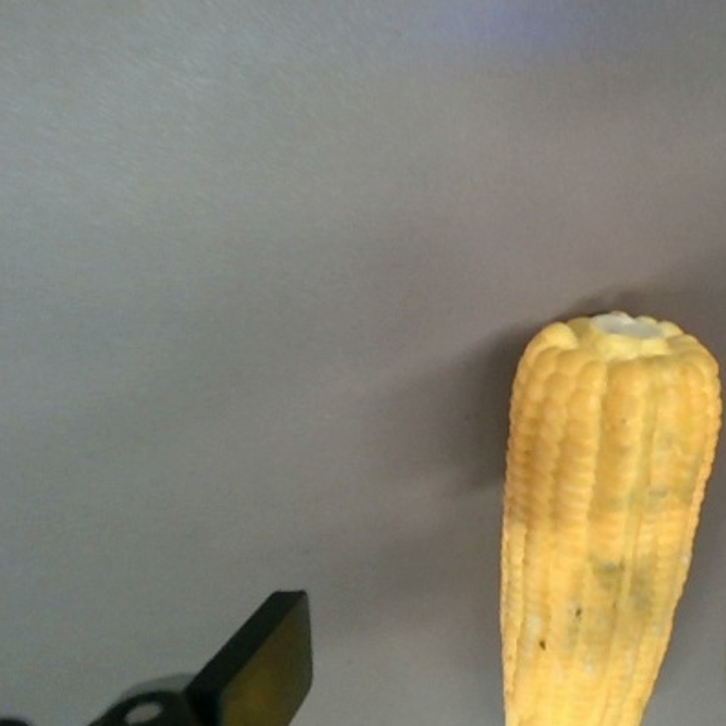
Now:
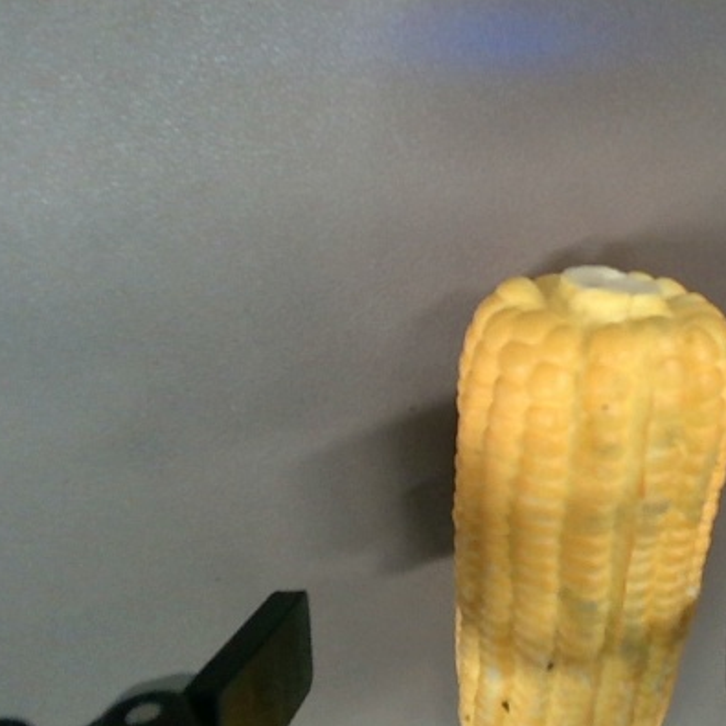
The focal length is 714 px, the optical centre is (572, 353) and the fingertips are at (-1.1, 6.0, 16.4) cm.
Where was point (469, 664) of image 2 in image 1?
[514, 614]
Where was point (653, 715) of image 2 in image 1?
[655, 654]
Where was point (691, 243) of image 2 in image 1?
[687, 292]
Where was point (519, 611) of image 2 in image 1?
[556, 570]
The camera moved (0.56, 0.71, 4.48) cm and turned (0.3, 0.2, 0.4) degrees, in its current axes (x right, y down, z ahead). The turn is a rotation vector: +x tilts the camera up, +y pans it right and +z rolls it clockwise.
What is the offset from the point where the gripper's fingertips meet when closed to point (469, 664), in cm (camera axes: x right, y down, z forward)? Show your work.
In image 1: (514, 614)
Lens distortion: small
Corrected for the turn = (514, 614) rotated by (-0.3, -0.2, -0.4) degrees = (513, 619)
Parallax in y = 619 - 664 = -45 px
Pixels from centre = 619 - 353 = 266 px
Depth = (focal length · move down - pixels from centre · move ahead) / parallax = (714 · 0.71 - 266 · 4.48) / (-45) = (506.94 - 1191.68) / (-45) = -684.74 / (-45) = 15.2 cm
Right of the camera = (x - centre x) · depth / focal length = (469 - 572) · 15.2 / 714 = -2.2 cm
Down from the camera = (y - centre y) · depth / focal length = (664 - 353) · 15.2 / 714 = 6.6 cm
Offset = (right, down, depth) - fingertips = (-2.2, 6.6, 15.2) - (-1.1, 6.0, 16.4) = (-1.1, 0.6, -1.2) cm
Is that point where the fingertips would close? yes
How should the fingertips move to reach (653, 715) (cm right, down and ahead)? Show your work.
In image 1: (655, 654)
Lens distortion: small
Corrected for the turn = (655, 654) rotated by (-0.3, -0.2, -0.4) degrees = (655, 658)
Parallax in y = 658 - 715 = -57 px
Pixels from centre = 658 - 353 = 305 px
Depth = (focal length · move down - pixels from centre · move ahead) / parallax = (714 · 0.71 - 305 · 4.48) / (-57) = (506.94 - 1366.4) / (-57) = -859.46 / (-57) = 15.1 cm
Right of the camera = (x - centre x) · depth / focal length = (653 - 572) · 15.1 / 714 = 1.7 cm
Down from the camera = (y - centre y) · depth / focal length = (715 - 353) · 15.1 / 714 = 7.7 cm
Offset = (right, down, depth) - fingertips = (1.7, 7.7, 15.1) - (-1.1, 6.0, 16.4) = (2.8, 1.7, -1.3) cm
Is that point where the fingertips would close? maybe
